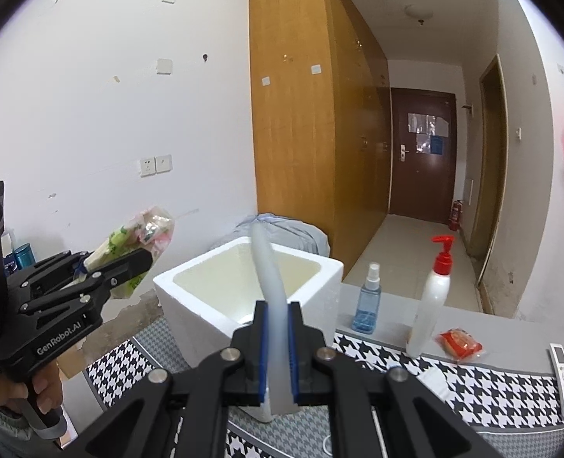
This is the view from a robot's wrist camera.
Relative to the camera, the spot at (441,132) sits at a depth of 2.73 meters.
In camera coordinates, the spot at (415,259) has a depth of 2.12 meters.
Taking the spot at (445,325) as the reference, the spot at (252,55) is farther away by 0.98 meters.
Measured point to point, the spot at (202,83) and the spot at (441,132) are 3.27 meters apart.
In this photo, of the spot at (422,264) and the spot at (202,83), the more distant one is the spot at (422,264).
